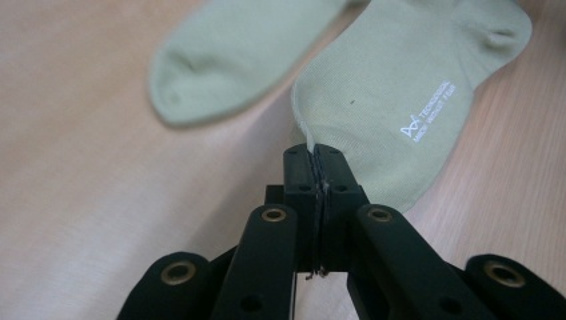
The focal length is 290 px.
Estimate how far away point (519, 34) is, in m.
0.19
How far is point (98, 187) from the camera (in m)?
0.14
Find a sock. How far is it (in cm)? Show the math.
Location: (383, 88)
Endpoints: (342, 33), (465, 116)
Apparent size = √((465 - 342)² + (116 - 33)²) = 148 px
Physical size ≈ 8.8 cm
Distance = focal length × physical size / apparent size = 290 × 8.8 / 148 = 17.2 cm
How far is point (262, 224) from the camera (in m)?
0.07
